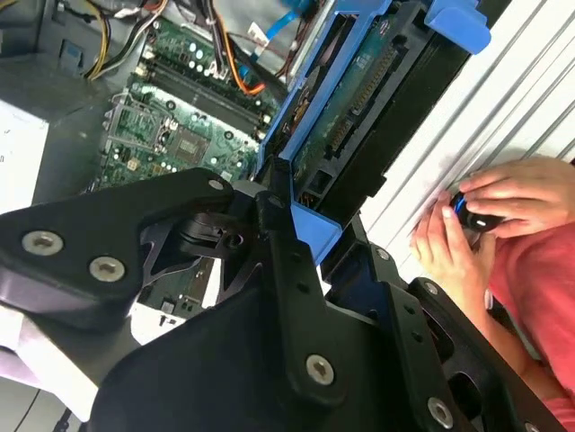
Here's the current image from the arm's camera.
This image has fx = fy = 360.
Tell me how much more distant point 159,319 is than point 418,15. 26.8 cm
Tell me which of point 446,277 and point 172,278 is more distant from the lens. point 446,277
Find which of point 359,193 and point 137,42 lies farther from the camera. point 137,42
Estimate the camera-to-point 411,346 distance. 7.9 cm
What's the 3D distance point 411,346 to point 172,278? 37.7 cm
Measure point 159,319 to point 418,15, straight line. 35.9 cm
